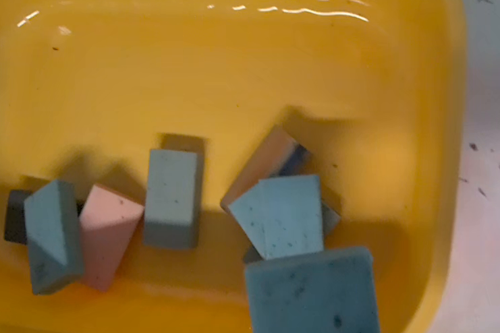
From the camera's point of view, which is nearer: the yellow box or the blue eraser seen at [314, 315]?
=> The blue eraser
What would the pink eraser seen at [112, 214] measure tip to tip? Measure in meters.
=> 0.040 meters
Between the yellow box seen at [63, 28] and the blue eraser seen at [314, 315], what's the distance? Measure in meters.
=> 0.229 meters
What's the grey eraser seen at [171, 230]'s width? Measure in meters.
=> 0.026 meters
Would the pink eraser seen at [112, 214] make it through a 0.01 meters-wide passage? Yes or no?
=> No
